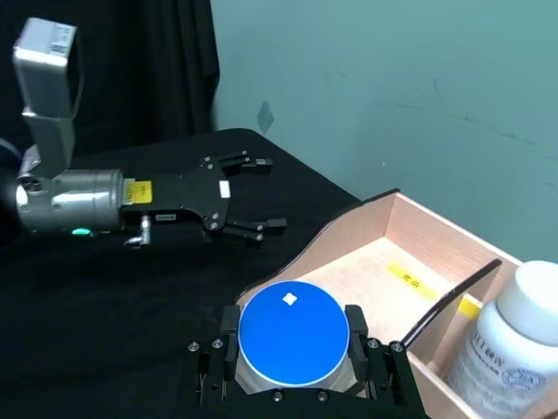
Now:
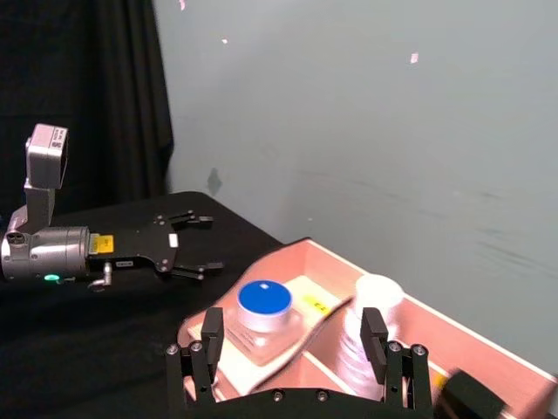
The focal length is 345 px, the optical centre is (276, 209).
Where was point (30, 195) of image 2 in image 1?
[36, 128]
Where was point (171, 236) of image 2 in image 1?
[222, 183]
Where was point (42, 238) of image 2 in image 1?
[64, 184]
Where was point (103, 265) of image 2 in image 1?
[140, 219]
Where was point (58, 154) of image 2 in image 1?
[62, 64]
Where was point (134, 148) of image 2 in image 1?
[176, 79]
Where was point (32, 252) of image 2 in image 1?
[54, 201]
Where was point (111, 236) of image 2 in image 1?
[148, 183]
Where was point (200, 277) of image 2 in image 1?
[259, 237]
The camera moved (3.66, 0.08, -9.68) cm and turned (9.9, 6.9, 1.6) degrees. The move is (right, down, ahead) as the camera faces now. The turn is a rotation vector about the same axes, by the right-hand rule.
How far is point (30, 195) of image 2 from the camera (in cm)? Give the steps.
Same point in image 1: (36, 128)
Lens distortion: small
With the camera's turn undone = (36, 128) rotated by (-9.9, -6.9, -1.6) degrees = (-26, 192)
Parallax in x = -26 − 30 = -56 px
Pixels from centre = -26 − 276 = -302 px
Depth = (focal length × move right − pixels from centre × move ahead) / parallax = (345 × 3.66 − (-302) × (-9.68)) / (-56) = (1262.7 − 2923.36) / (-56) = -1660.66 / (-56) = 29.7 cm
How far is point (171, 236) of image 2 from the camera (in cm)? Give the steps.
Same point in image 1: (222, 183)
Lens distortion: small
With the camera's turn undone = (222, 183) rotated by (-9.9, -6.9, -1.6) degrees = (178, 245)
Parallax in y = 245 − 236 = 9 px, too small to triangulate
Estimated depth ≈ 41.8 cm
